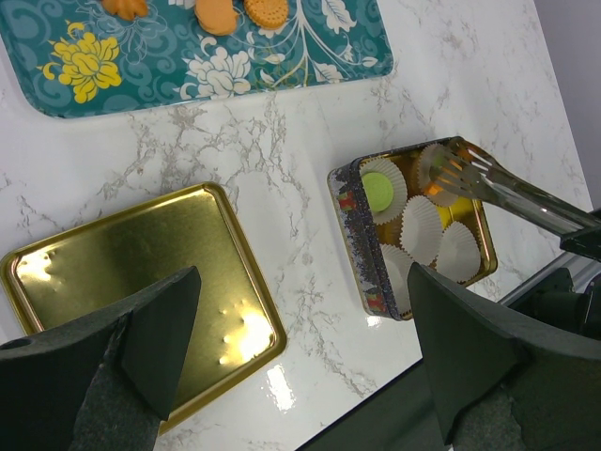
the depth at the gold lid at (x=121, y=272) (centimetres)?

Roughly 29.7cm

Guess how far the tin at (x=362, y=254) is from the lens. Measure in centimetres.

Roughly 38.1cm

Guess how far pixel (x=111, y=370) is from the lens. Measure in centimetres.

Roughly 8.2cm

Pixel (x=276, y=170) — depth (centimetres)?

Roughly 37.5cm

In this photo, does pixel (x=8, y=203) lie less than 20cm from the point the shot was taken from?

Nope

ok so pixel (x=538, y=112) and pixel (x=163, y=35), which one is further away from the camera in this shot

Pixel (x=538, y=112)

